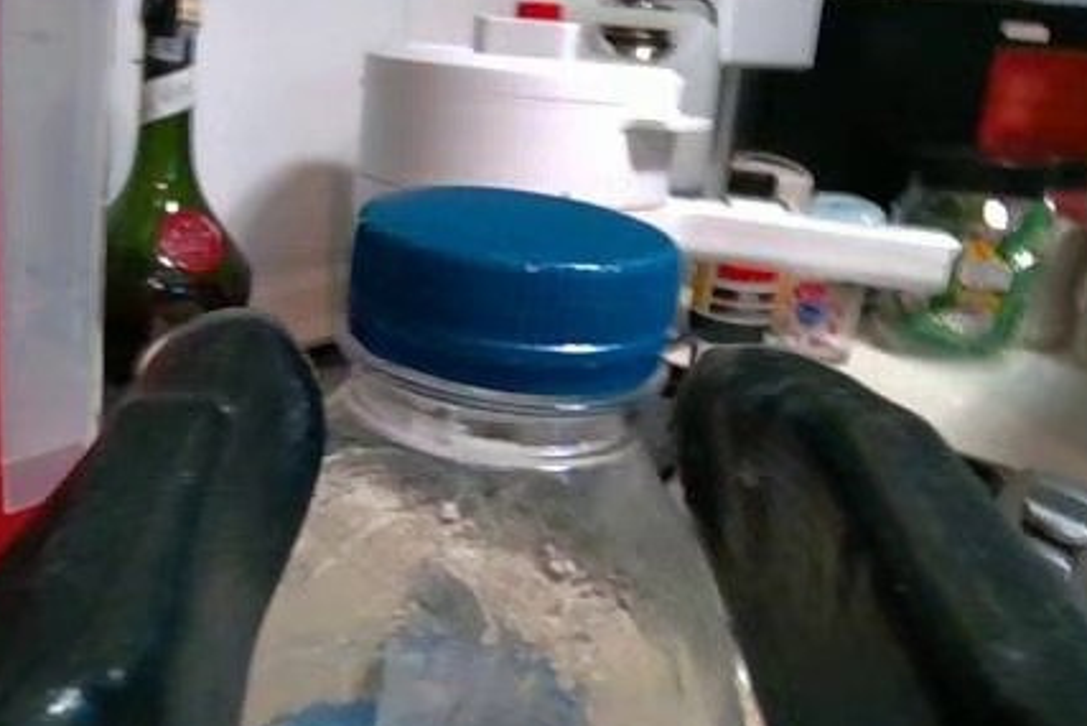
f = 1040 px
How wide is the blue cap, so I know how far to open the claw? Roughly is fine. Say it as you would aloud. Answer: Three centimetres
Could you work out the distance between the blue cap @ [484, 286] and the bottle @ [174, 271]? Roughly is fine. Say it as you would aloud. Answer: Forty-six centimetres
